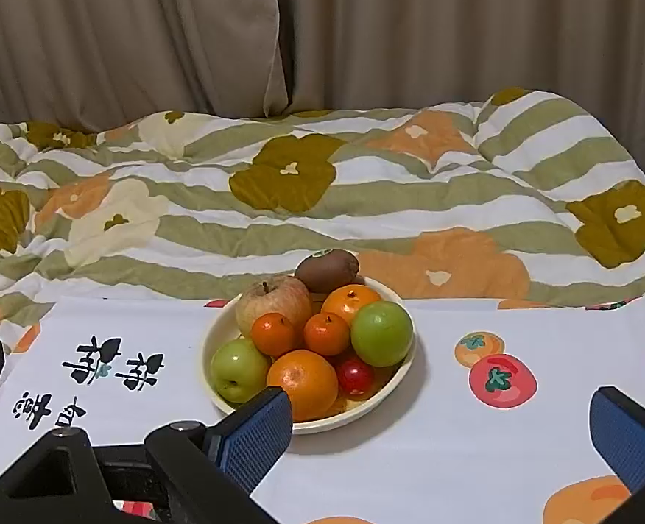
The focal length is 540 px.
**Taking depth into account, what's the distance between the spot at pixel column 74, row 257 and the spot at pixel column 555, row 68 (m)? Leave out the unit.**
1.312

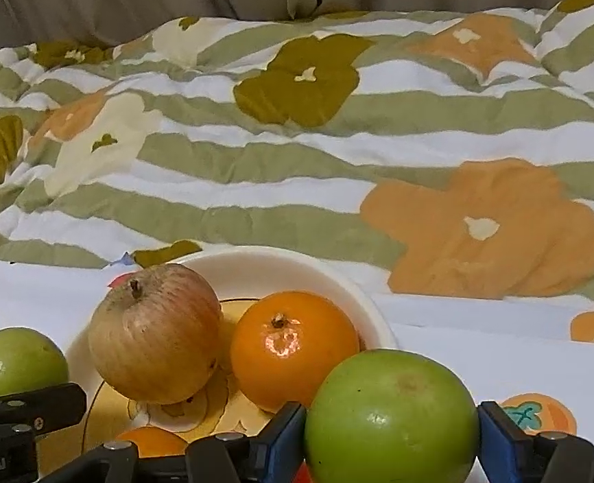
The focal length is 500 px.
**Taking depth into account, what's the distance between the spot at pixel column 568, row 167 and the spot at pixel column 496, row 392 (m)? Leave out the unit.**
0.442

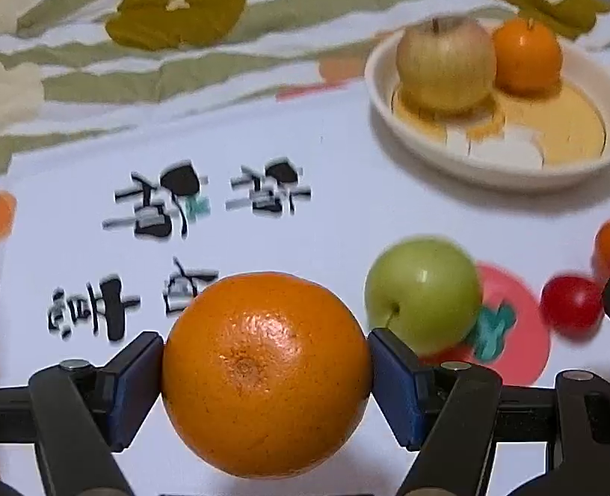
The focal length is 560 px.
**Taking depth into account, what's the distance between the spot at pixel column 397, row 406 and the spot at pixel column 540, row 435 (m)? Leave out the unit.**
0.034

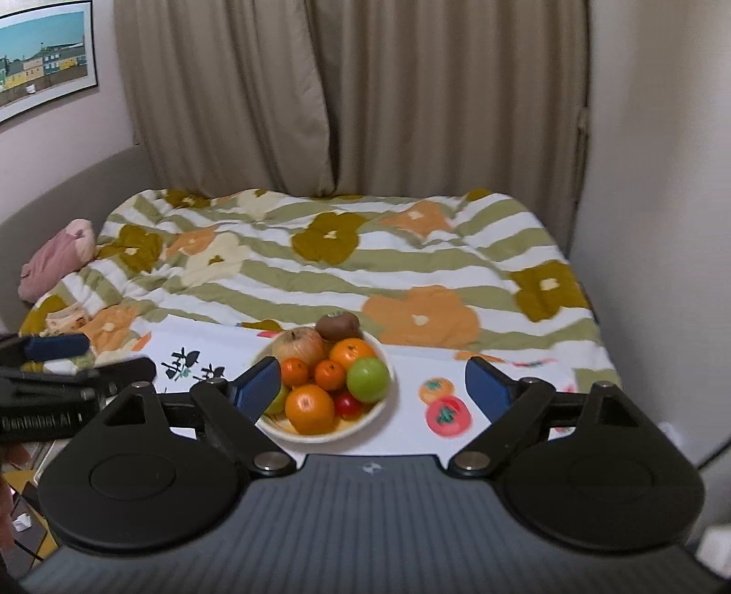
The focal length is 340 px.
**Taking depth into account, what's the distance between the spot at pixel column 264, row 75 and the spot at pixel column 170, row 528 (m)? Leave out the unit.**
1.452

